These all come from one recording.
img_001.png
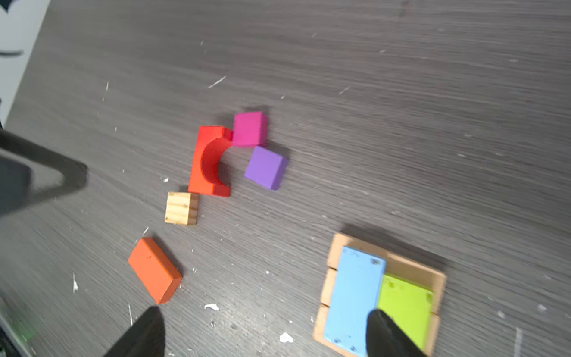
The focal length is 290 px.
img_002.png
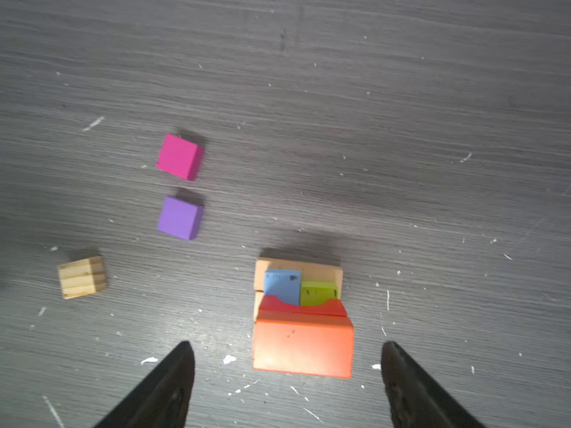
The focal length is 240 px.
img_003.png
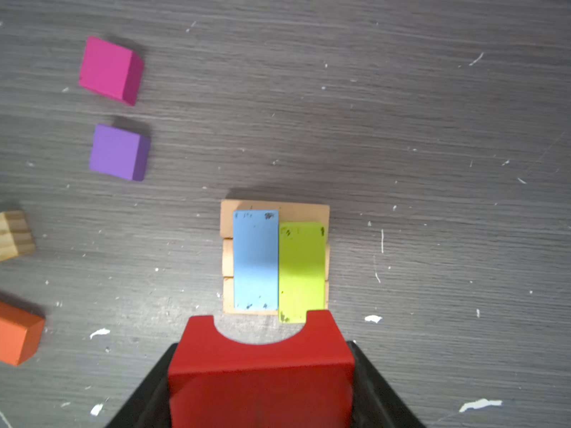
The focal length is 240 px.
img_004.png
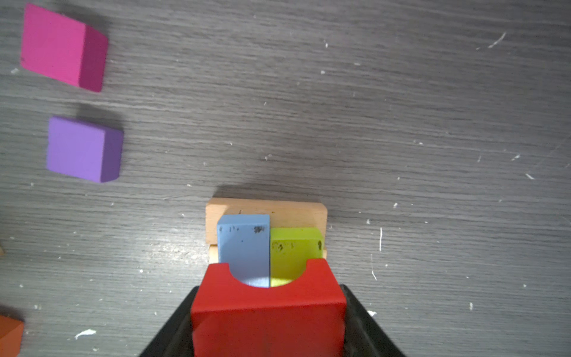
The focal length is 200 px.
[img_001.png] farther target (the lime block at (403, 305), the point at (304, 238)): The point at (304, 238)
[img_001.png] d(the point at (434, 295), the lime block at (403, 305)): 2.5 cm
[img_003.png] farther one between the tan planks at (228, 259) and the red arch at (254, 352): The tan planks
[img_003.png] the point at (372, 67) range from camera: 17.5 cm
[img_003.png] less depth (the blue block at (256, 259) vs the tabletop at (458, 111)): The blue block
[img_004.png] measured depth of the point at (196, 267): 14.2 cm
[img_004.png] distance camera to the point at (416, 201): 13.9 cm
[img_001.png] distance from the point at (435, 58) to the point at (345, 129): 8.6 cm
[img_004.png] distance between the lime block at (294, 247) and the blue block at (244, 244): 2.7 cm
